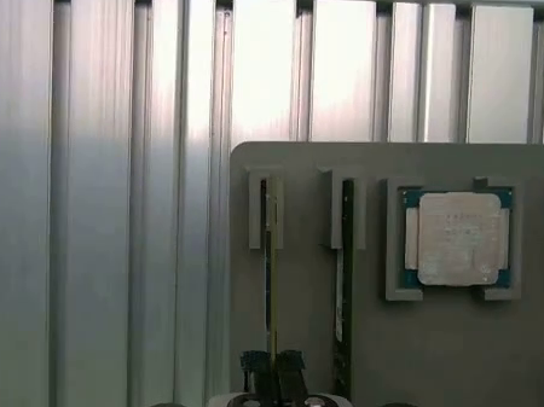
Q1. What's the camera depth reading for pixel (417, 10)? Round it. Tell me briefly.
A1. The distance between the lens and pixel (417, 10) is 24 cm.

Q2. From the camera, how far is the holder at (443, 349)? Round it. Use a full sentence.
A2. From where the picture was taken, the holder at (443, 349) is about 24 cm away.

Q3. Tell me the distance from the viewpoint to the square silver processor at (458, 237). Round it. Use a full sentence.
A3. From the look of it, the square silver processor at (458, 237) is 22 cm from the camera.

